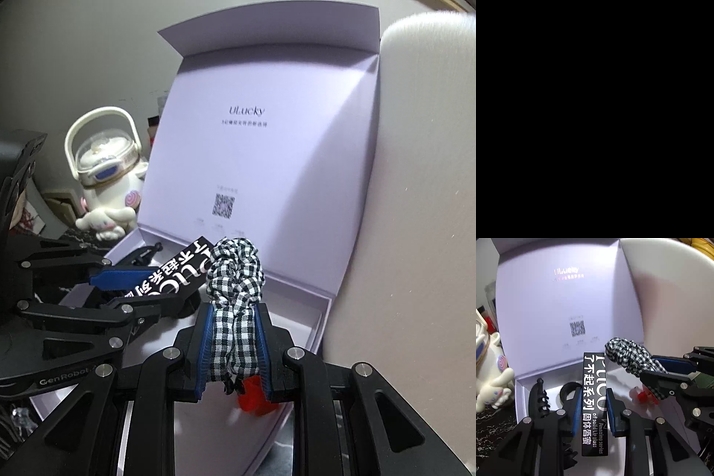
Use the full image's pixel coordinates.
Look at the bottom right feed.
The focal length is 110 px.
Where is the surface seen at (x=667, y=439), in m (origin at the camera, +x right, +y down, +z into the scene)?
(0.049, 0.053, 0.047)

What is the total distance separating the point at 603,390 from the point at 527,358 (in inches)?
3.71

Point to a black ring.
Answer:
(568, 390)

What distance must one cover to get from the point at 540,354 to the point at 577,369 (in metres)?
0.052

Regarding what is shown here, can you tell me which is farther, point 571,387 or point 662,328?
point 571,387

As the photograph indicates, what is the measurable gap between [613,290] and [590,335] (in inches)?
2.76

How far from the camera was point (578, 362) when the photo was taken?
0.140 m

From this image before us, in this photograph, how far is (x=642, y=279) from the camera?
114 mm

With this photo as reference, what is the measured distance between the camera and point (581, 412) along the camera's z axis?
0.329ft

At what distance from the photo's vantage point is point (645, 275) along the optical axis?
0.352 feet

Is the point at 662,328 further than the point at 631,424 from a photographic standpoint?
Yes

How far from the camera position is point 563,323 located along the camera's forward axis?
122 millimetres

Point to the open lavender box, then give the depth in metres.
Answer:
(556,311), 0.116 metres

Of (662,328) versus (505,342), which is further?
(662,328)

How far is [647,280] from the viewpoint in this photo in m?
0.109

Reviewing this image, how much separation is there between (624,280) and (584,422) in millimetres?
184

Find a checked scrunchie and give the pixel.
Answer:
(630, 355)

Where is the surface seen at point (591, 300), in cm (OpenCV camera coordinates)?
(-0.4, -7.0, 12.5)

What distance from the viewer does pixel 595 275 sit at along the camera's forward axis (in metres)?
0.118

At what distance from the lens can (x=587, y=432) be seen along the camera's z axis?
0.087 m

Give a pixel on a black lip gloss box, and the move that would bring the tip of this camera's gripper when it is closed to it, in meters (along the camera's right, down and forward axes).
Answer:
[594,403], offset (0.002, 0.005, -0.024)
